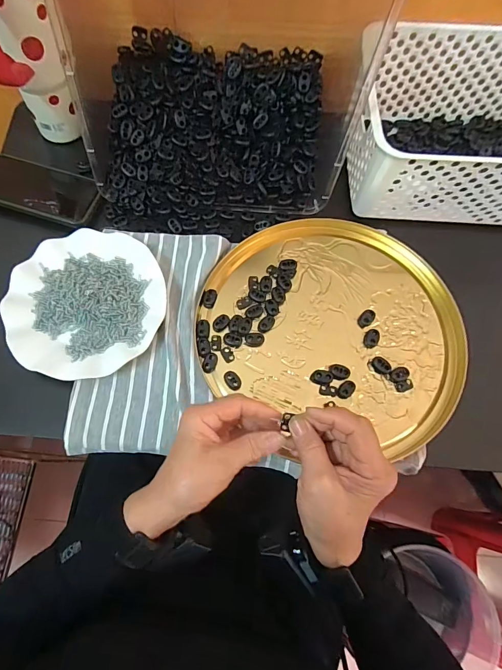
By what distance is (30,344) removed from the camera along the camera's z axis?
36.9 centimetres

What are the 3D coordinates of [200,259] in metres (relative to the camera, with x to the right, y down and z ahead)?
(-0.067, -0.089, 0.439)

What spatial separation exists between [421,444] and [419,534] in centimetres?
48.8

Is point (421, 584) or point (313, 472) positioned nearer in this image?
point (313, 472)

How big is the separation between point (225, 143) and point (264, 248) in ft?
0.487

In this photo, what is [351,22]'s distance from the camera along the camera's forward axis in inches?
17.95

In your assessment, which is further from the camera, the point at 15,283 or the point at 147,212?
the point at 147,212

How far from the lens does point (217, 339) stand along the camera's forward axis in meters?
0.415

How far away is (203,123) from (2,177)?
28.6 centimetres

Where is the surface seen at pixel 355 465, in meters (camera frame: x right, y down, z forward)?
(0.077, 0.104, 0.289)

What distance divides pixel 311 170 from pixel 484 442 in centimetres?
52.0

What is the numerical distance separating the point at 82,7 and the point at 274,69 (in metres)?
0.244

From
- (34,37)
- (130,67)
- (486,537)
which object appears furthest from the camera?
(486,537)

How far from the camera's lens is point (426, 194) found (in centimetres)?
46.7

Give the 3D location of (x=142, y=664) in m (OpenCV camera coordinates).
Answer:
(-0.096, 0.286, 0.281)

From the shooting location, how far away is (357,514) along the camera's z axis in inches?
10.97

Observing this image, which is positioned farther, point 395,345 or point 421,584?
point 421,584

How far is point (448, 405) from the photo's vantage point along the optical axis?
41.6 centimetres

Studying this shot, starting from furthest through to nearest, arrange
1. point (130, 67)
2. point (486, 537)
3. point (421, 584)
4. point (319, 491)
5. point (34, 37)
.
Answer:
point (486, 537)
point (421, 584)
point (130, 67)
point (34, 37)
point (319, 491)

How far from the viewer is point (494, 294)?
66.0cm

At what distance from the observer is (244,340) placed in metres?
0.417

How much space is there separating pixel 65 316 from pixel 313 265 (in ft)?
1.000

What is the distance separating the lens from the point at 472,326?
69.0 centimetres
